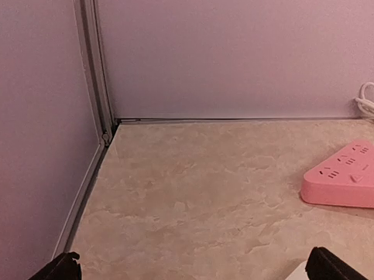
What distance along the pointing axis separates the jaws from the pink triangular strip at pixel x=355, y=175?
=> 6.4 inches
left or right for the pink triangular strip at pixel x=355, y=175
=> right
